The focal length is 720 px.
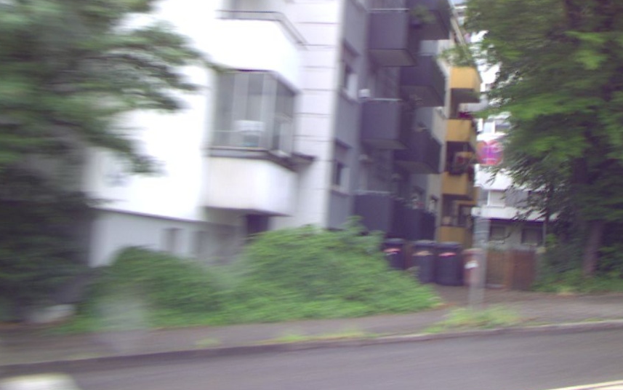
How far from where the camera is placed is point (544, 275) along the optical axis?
18.1 m

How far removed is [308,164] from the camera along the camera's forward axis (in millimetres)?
18994

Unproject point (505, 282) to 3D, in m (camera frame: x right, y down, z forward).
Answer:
(4.94, 2.14, 17.97)

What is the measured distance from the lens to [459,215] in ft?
152

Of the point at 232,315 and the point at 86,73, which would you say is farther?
the point at 232,315

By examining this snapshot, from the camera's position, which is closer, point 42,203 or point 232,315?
point 42,203

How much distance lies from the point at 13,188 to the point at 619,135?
11.8m

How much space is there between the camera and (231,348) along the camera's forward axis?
29.9ft

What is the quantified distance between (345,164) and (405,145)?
216 inches

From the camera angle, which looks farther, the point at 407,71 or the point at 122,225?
the point at 407,71

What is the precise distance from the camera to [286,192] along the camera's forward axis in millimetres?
16491

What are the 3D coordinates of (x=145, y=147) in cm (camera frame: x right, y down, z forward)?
(-292, -79, 1270)

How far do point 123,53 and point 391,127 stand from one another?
41.9ft

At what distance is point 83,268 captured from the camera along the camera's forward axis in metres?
11.5

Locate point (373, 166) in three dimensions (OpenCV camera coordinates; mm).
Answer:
(2207, -938, 25396)

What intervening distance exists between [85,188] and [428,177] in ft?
85.5

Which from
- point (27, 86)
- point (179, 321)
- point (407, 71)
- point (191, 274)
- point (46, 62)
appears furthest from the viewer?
point (407, 71)

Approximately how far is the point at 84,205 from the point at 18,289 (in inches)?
58.6

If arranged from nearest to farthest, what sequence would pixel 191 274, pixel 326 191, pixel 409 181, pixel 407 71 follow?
pixel 191 274
pixel 326 191
pixel 407 71
pixel 409 181

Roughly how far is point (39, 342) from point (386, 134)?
1508 cm

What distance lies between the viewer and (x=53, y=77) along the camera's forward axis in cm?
1111

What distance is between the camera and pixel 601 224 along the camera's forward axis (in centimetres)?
1924

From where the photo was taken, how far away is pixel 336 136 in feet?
69.5
